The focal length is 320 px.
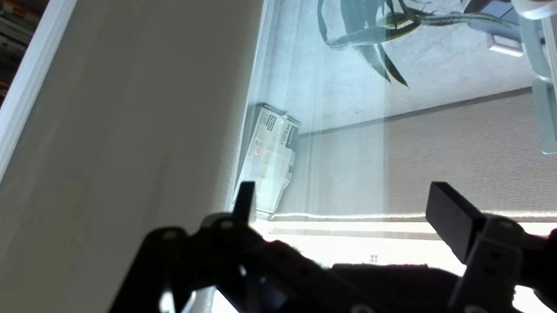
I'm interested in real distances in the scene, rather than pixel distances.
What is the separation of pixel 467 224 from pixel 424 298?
0.057 m

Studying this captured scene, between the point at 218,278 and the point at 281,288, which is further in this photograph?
the point at 218,278

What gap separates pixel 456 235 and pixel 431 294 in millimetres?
60

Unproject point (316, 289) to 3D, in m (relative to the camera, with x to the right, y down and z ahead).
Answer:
(0.009, 0.032, 0.077)

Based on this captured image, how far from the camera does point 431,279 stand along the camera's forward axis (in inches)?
3.58

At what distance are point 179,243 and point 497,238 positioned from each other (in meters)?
0.104

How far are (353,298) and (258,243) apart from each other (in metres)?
0.037

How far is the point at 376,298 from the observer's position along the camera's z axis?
0.276 feet

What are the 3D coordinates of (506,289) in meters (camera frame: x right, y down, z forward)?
(0.055, 0.032, 0.077)

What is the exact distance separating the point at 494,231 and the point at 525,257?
1.5 centimetres

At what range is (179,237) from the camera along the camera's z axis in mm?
107

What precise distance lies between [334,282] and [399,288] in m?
0.021

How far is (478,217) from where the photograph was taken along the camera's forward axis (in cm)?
12.5

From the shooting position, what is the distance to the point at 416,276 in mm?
93

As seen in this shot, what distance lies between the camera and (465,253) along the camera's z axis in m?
0.129

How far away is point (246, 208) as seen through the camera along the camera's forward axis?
0.424ft

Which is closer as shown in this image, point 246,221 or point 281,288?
point 281,288

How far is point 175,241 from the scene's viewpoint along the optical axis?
0.104 metres

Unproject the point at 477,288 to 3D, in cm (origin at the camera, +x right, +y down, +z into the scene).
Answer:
(4.7, 3.1, 7.7)

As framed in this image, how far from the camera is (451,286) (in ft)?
0.289
